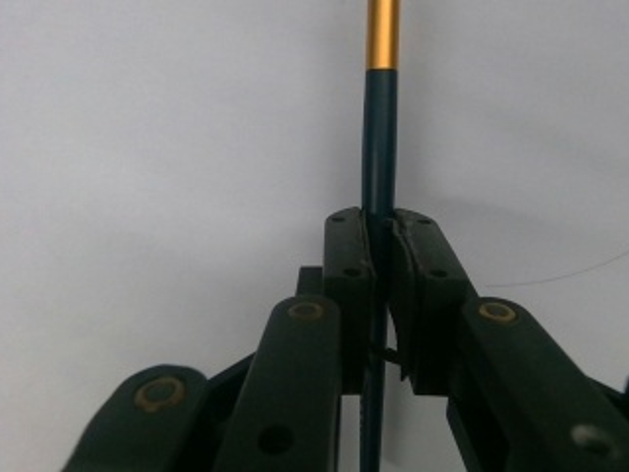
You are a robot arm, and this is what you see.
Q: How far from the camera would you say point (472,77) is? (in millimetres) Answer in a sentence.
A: The z-distance from the camera to point (472,77) is 117 mm.
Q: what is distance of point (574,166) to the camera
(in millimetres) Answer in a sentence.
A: Point (574,166) is at a depth of 114 mm.
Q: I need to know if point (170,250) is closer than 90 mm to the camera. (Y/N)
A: N.
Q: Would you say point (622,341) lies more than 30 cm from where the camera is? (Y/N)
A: N.
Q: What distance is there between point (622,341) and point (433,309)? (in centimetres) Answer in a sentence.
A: Point (433,309) lies at a distance from point (622,341) of about 8.3 cm.
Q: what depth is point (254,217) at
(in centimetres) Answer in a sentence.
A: Point (254,217) is at a depth of 12.6 cm.
